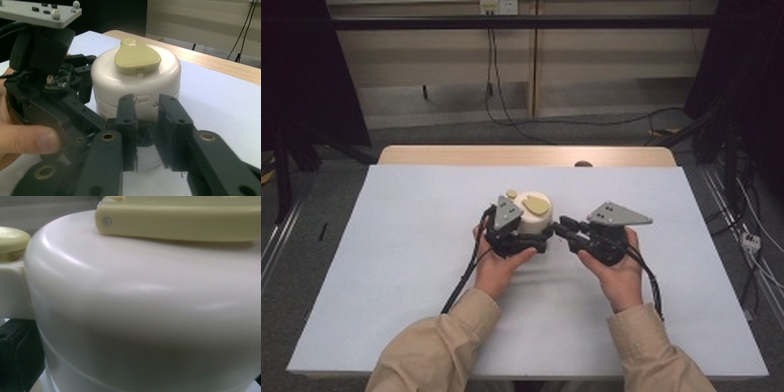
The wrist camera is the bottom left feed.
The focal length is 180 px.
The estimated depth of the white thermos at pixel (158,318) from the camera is 3.9 centimeters.
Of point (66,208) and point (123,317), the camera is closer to point (123,317).
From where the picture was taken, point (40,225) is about 121.0 centimeters away.
